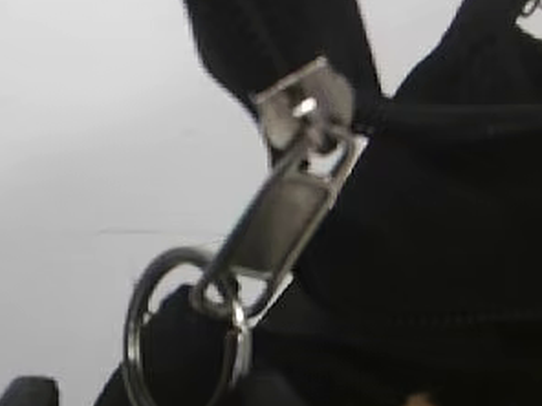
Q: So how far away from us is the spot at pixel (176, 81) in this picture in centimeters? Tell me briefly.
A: It's 38.3 cm away.
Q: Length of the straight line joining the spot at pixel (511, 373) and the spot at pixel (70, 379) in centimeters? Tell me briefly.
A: The distance is about 20.7 cm.
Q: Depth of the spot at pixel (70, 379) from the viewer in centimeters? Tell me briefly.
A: Roughly 29.9 cm from the viewpoint.
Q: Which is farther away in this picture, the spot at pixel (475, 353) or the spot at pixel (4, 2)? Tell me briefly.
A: The spot at pixel (4, 2) is more distant.
